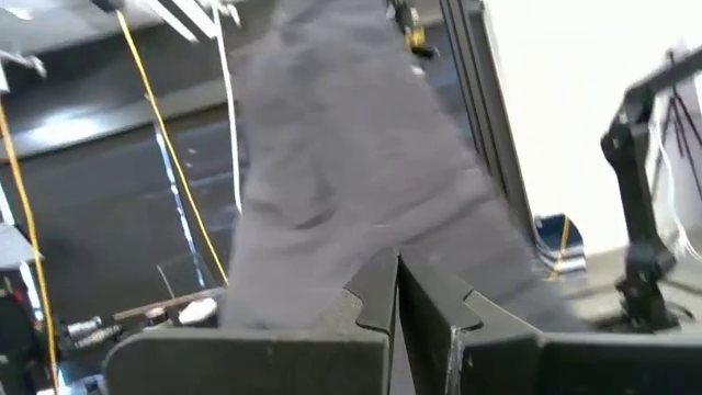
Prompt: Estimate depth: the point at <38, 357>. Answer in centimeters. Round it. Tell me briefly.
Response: The point at <38, 357> has a depth from the camera of 186 centimeters.

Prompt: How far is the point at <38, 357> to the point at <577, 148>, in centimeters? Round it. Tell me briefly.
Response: The point at <577, 148> lies at a distance from the point at <38, 357> of about 403 centimeters.

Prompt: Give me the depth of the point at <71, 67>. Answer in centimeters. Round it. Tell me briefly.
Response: The point at <71, 67> appears at a camera distance of 302 centimeters.

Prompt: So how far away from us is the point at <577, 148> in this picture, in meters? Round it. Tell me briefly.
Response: The z-distance from the camera to the point at <577, 148> is 3.08 meters.

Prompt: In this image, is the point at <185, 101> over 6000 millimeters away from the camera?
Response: Nope

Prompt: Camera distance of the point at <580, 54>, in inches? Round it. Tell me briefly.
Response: The depth of the point at <580, 54> is 116 inches.

